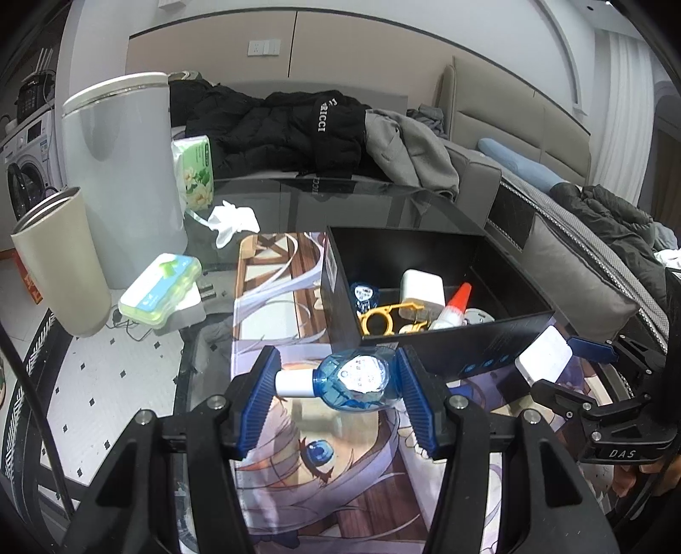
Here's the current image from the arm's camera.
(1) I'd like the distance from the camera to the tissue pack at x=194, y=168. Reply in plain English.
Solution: Maybe 323 millimeters.
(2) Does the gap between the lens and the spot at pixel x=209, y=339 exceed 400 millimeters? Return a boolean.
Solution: false
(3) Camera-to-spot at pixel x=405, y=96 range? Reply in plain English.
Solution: Around 1137 millimeters.
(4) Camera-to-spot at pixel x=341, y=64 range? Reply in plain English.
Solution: Estimated at 1048 millimeters.
